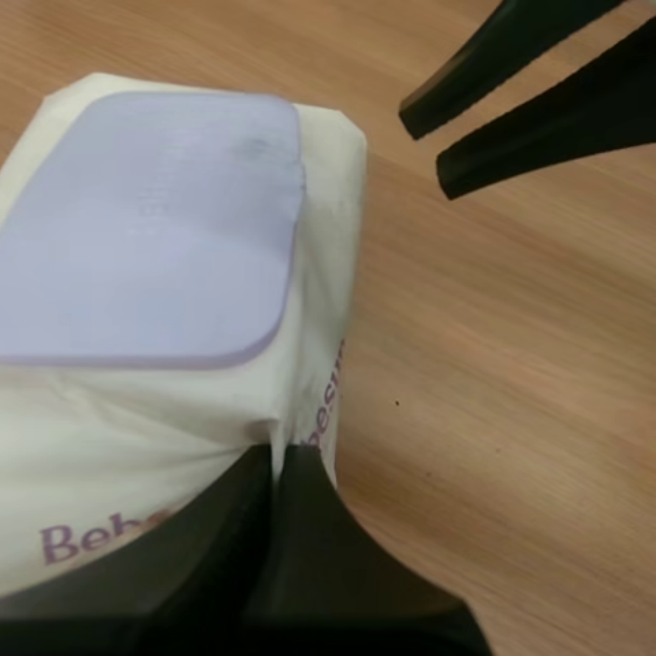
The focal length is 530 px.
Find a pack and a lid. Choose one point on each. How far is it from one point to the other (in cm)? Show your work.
Pack: pixel (101, 424), depth ≈ 10.9 cm
Lid: pixel (134, 227), depth ≈ 12.6 cm
Offset across the image ≈ 4.4 cm
Depth offset = 12.6 − 10.9 = 1.7 cm
Straight-line distance = √(offset across the image² + depth offset²) = √(4.4² + 1.7²) = 4.7 cm
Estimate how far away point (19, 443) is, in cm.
10.7
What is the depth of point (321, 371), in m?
0.136
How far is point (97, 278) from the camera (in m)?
0.116
